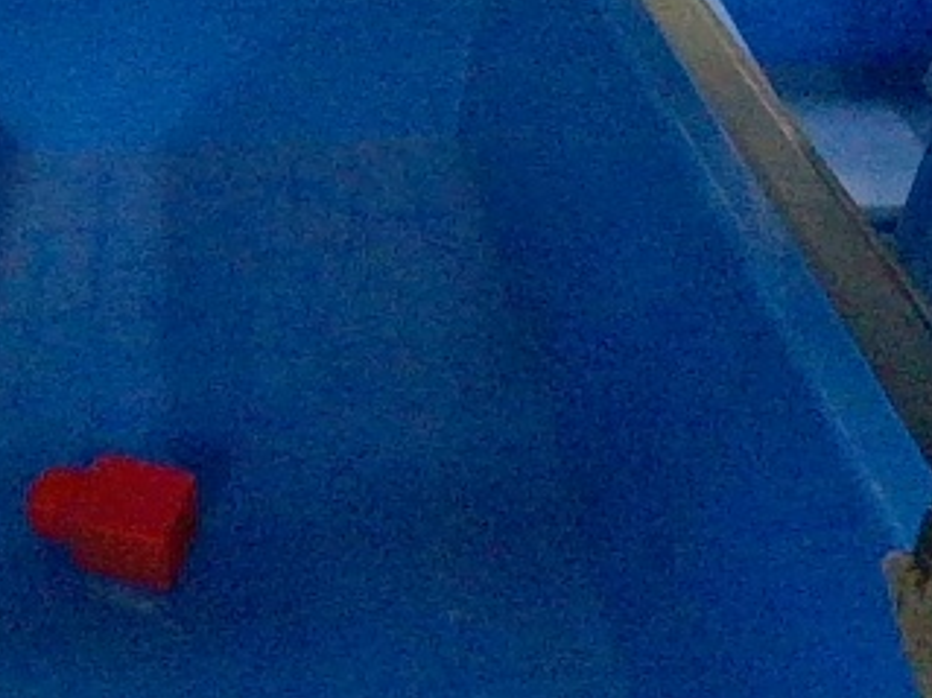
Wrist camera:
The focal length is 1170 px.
**From the image, estimate how long the red block really is. Measure in cm.**
6.1

**Is the red block's width bigger than 2 cm?**
yes

**I want to know how far the red block is from the camera. Measure in cm.**
41.1

